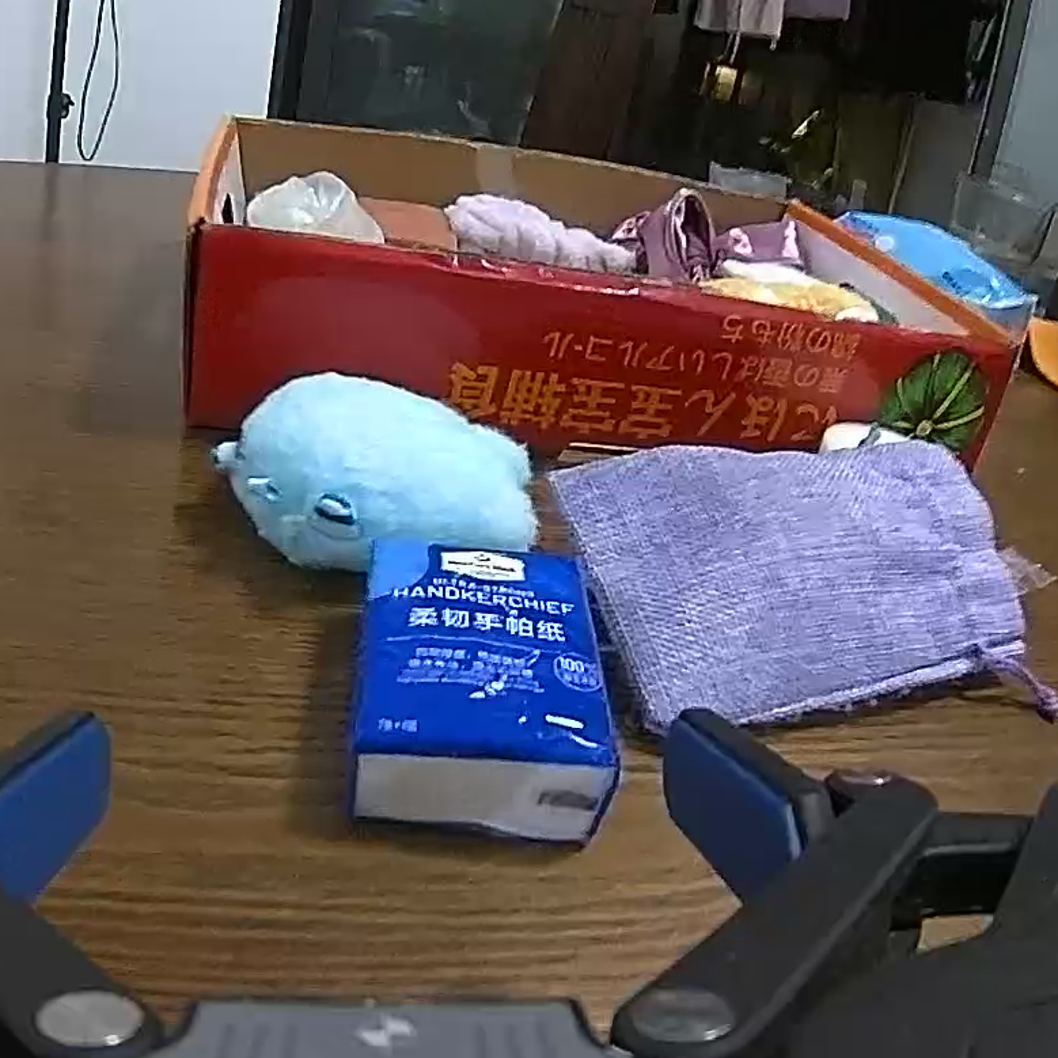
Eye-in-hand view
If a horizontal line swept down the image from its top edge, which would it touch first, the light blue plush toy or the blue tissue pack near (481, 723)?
the light blue plush toy
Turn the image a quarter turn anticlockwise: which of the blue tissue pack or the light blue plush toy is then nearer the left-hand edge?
the light blue plush toy
